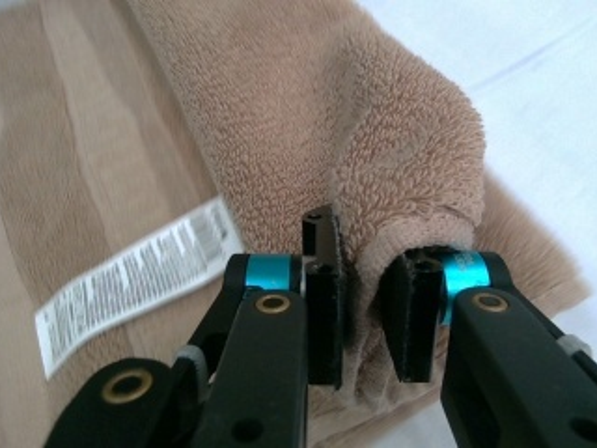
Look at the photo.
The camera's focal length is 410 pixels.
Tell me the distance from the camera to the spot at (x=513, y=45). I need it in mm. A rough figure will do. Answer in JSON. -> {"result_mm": 195}
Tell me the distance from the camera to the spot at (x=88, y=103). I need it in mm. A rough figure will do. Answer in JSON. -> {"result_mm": 236}
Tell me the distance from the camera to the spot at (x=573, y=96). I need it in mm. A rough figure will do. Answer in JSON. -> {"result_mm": 175}
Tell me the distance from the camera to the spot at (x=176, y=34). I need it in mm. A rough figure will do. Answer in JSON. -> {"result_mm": 179}
